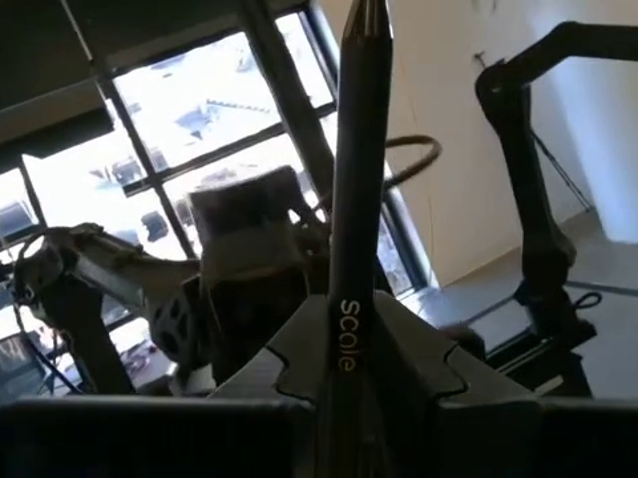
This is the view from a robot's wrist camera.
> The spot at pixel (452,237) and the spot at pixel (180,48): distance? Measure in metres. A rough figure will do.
Looks like 2.54 m.
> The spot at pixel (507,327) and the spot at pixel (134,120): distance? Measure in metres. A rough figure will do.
Looks like 2.79 m.
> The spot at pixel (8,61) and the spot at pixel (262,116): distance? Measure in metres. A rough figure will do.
Looks like 1.71 m.
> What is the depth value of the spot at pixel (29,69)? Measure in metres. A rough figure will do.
About 2.70 m from the camera.
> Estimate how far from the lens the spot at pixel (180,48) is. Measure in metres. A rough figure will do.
Maybe 3.06 m.
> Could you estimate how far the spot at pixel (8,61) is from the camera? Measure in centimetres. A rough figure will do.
266 cm from the camera.
